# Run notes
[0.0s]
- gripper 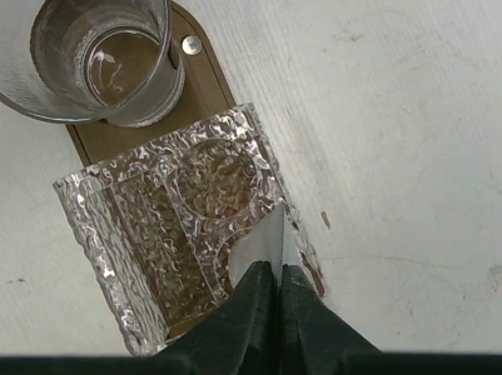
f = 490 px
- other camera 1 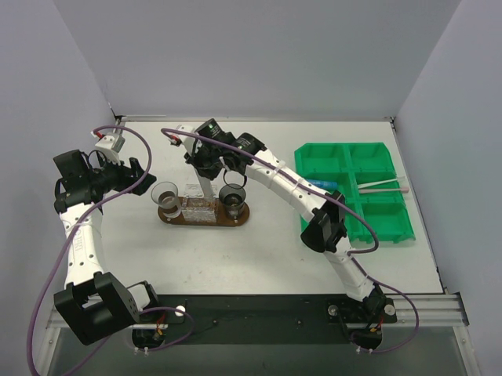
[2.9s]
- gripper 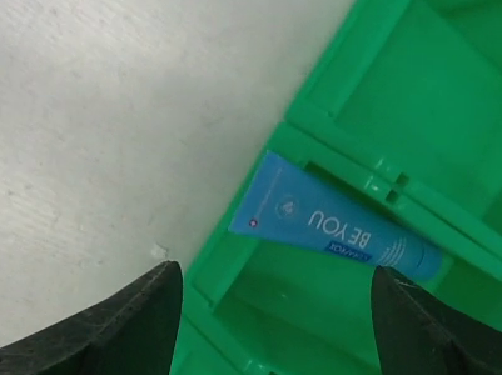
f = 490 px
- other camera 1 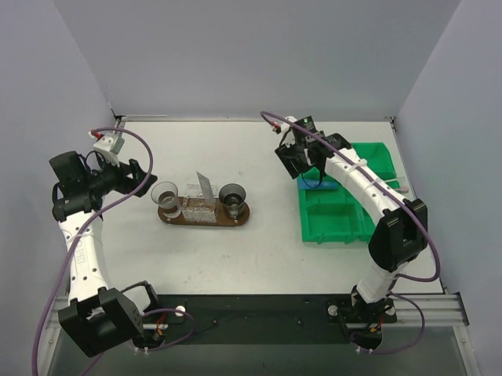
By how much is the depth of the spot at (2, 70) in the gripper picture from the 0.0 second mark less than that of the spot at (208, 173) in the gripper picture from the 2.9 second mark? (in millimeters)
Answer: 88 mm
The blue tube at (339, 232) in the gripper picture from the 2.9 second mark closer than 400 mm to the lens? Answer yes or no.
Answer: yes
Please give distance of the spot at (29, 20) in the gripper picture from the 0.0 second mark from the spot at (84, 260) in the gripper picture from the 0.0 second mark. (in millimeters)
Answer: 160 mm
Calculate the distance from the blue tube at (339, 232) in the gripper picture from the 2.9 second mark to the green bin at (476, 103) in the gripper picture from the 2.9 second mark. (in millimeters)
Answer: 140 mm
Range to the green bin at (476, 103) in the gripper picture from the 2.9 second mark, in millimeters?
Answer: 322 mm
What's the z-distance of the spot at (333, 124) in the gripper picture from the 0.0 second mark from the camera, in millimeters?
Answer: 335 mm
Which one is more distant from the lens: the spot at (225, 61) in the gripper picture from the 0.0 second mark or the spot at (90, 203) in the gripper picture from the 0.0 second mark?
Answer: the spot at (225, 61) in the gripper picture from the 0.0 second mark
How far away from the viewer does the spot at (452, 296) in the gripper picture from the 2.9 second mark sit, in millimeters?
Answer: 318 mm
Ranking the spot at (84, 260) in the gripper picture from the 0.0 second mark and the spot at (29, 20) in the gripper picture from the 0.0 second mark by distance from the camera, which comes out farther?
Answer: the spot at (84, 260) in the gripper picture from the 0.0 second mark
